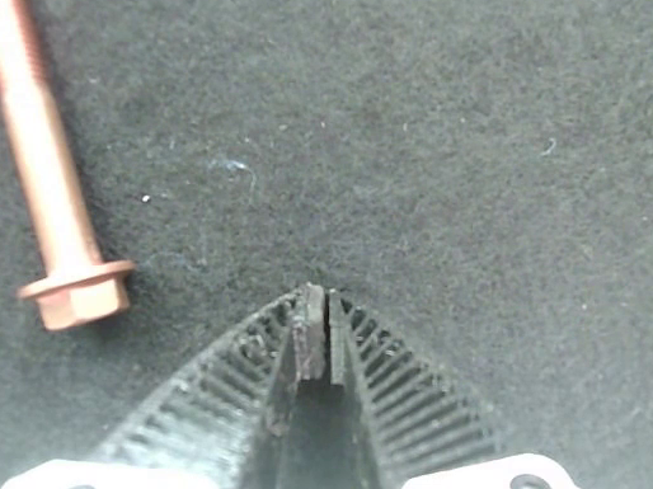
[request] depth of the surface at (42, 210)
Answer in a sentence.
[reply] The distance from the camera to the surface at (42, 210) is 14.0 cm.
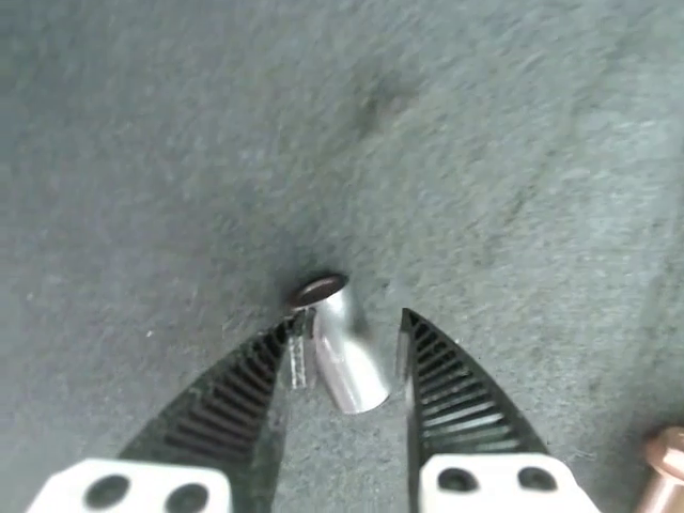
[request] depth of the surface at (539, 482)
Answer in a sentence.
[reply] The distance from the camera to the surface at (539, 482) is 7.8 cm.
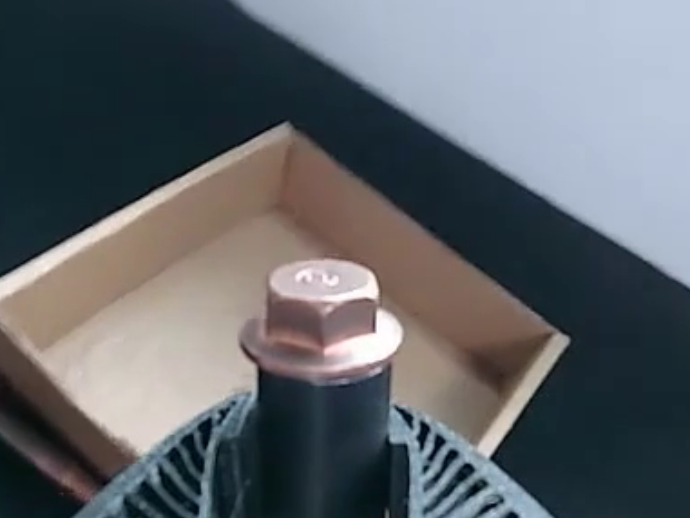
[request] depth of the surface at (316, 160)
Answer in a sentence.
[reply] The distance from the camera to the surface at (316, 160) is 39.7 cm.
